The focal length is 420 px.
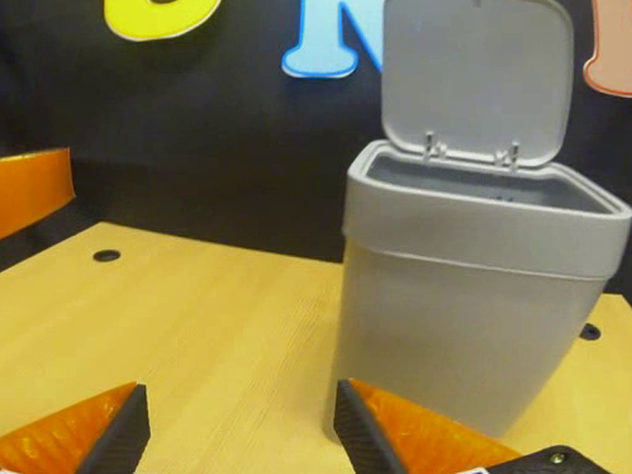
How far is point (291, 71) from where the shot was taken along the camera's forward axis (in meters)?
0.606

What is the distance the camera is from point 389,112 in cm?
41.3

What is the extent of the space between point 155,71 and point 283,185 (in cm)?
34.7

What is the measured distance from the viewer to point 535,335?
0.828ft

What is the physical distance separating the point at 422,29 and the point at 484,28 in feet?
0.221

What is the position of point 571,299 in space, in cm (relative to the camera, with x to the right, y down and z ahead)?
(17.7, 4.9, 23.3)

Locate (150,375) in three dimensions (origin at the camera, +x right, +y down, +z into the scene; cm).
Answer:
(-17.7, 17.9, 39.6)

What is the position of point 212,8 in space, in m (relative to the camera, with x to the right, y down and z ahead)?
(-0.164, -0.454, 0.582)

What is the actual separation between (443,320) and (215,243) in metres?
0.578

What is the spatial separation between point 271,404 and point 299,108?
0.508 m

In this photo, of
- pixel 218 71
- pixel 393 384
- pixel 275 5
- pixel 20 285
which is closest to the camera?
pixel 393 384

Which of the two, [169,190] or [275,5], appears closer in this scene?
[275,5]

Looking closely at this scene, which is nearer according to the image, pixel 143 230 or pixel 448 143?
pixel 448 143

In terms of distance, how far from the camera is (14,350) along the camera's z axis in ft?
1.234

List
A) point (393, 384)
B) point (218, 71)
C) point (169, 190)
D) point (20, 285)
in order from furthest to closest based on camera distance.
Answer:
1. point (169, 190)
2. point (218, 71)
3. point (20, 285)
4. point (393, 384)

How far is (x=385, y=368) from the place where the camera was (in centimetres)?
29.1

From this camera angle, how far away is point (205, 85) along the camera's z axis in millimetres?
649

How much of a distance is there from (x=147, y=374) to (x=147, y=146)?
0.521 metres

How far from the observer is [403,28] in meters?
0.359

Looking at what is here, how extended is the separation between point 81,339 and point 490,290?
0.460m

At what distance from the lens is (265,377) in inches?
16.68

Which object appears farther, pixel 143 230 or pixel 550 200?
pixel 143 230

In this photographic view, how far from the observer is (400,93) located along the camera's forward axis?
15.72 inches
